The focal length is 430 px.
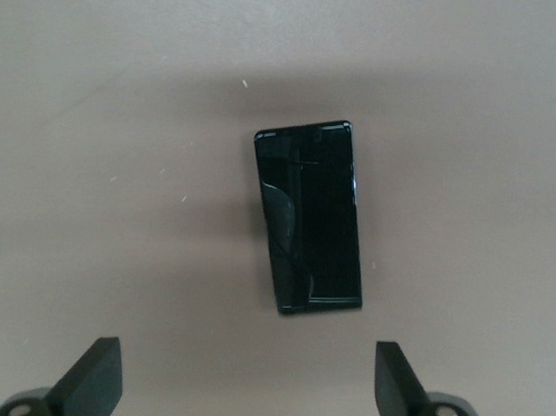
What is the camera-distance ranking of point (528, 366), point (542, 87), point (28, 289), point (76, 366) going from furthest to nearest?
point (528, 366), point (28, 289), point (542, 87), point (76, 366)

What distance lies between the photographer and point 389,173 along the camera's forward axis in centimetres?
33.5

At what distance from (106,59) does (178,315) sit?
21.2 centimetres

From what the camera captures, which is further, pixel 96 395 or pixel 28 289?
pixel 28 289

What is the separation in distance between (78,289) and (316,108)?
0.802ft

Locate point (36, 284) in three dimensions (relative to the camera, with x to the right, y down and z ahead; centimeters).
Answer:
(-20.1, 6.4, 36.0)

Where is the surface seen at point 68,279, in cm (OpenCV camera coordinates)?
(-17.3, 5.9, 35.8)

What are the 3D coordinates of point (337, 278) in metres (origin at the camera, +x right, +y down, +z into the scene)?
(0.049, 0.057, 0.355)

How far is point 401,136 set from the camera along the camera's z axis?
1.064 feet

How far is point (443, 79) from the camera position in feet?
1.012

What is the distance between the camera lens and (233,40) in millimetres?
294

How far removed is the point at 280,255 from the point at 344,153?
96 mm

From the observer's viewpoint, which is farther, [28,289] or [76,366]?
[28,289]

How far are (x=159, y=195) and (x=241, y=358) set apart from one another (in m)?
0.166

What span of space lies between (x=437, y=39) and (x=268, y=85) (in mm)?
123

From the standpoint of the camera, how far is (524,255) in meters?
0.362

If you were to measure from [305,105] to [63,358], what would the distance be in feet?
1.001

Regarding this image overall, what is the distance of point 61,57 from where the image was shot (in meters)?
0.295

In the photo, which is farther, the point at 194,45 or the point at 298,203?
the point at 298,203

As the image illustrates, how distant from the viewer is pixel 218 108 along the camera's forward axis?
0.313 metres

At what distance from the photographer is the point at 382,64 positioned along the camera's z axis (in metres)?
0.304

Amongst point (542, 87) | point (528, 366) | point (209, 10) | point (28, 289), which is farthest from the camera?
point (528, 366)

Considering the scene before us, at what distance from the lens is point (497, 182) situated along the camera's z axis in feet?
1.109
